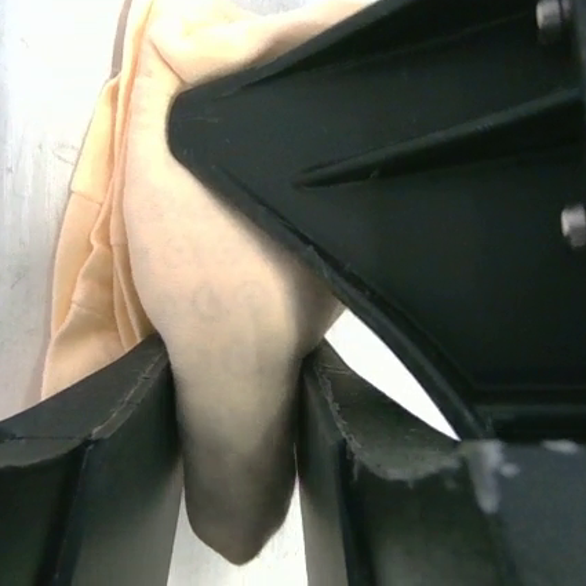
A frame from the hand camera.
1. In the left-right direction, how far is the cream fabric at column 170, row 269 from the fingers? A rough figure will do. Don't use digits.
twelve millimetres left
